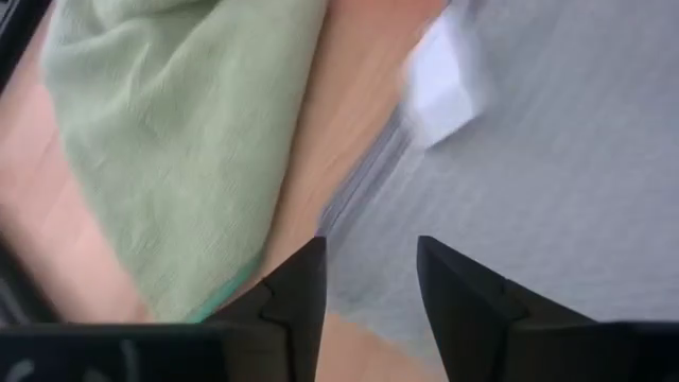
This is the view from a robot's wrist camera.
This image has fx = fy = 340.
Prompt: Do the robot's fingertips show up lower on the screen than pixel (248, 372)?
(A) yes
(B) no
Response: (B)

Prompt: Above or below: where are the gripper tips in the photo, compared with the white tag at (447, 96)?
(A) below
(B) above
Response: (A)

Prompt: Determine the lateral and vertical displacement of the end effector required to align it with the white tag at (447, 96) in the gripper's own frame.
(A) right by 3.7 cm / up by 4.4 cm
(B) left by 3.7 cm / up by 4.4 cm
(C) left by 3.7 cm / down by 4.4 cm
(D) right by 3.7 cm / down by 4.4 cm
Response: (A)

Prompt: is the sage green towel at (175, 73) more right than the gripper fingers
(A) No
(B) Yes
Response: (A)

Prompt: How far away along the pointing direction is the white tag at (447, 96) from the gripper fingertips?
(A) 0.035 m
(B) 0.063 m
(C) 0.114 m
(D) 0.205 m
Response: (B)

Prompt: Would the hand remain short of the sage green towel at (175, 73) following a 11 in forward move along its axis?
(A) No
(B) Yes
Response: (A)

